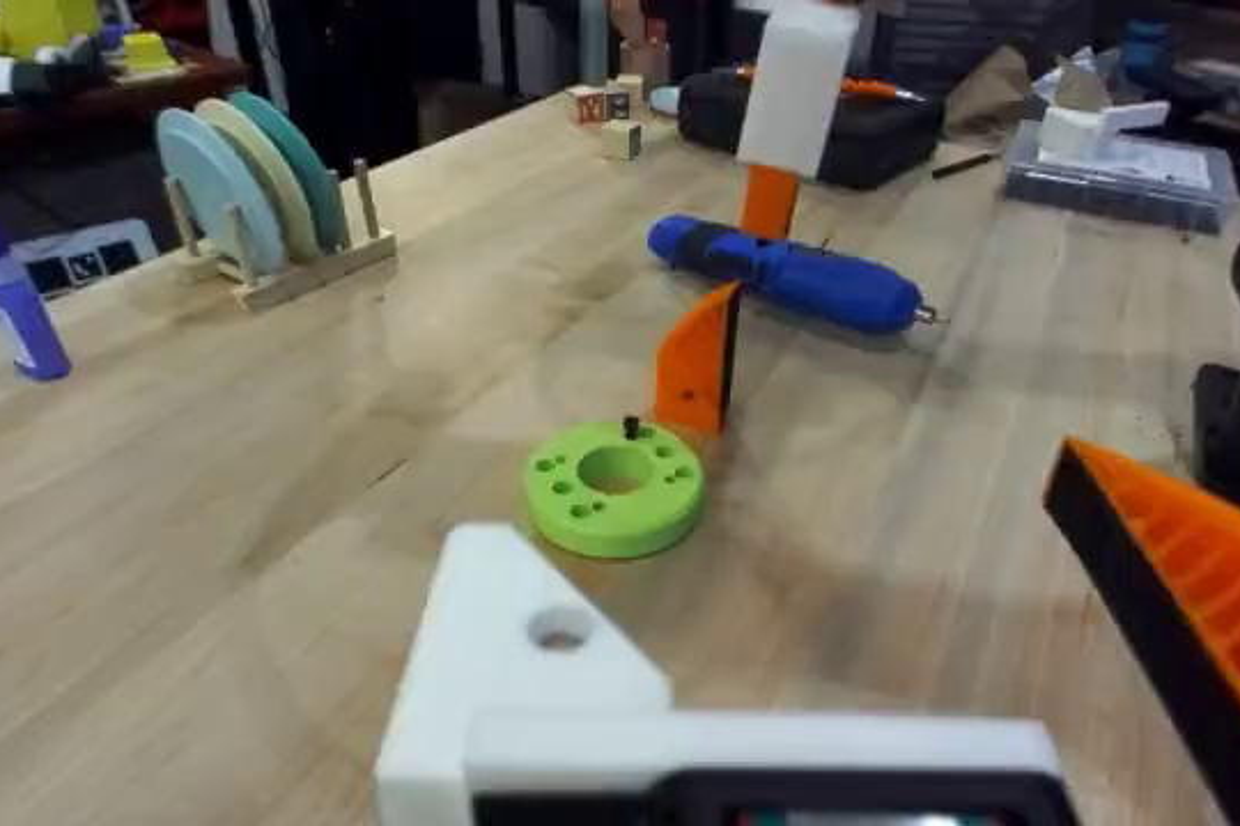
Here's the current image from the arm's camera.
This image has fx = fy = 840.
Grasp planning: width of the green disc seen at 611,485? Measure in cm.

Looks like 8.4 cm.

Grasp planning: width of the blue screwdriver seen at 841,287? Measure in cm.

Looks like 4.2 cm.

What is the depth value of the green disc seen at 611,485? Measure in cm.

The depth is 42.9 cm.

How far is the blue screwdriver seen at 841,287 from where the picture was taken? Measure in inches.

Maybe 21.9 in.

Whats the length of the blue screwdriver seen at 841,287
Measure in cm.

Approximately 21.6 cm.

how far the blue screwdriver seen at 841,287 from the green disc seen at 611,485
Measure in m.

Straight line: 0.227 m.

